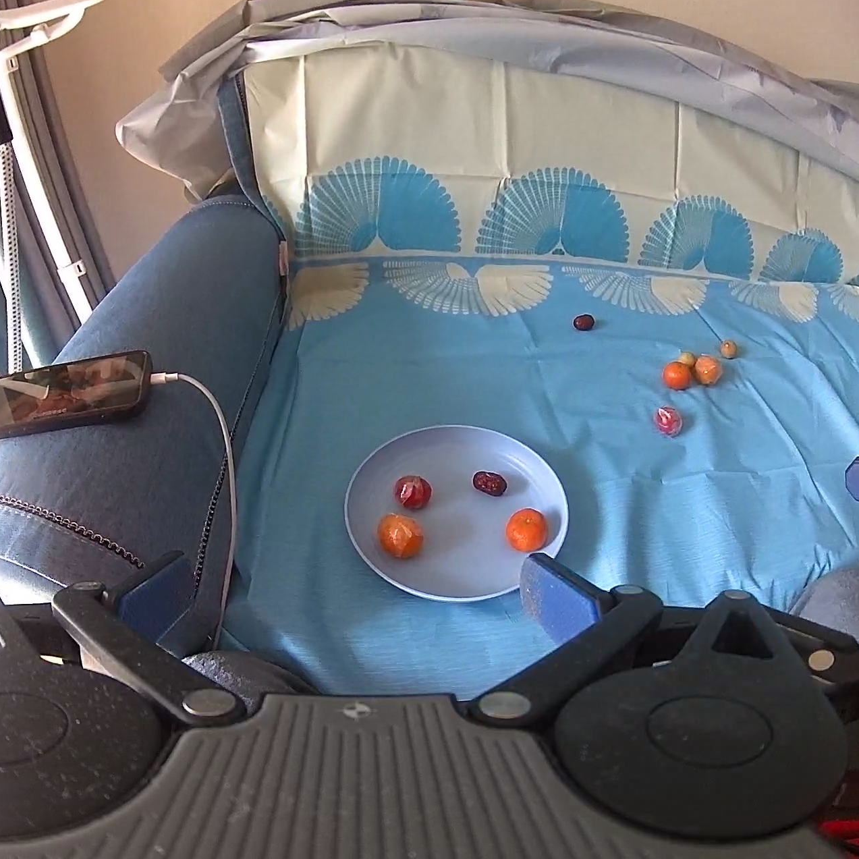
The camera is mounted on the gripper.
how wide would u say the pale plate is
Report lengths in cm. 19.8
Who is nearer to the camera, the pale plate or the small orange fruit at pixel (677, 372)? pale plate
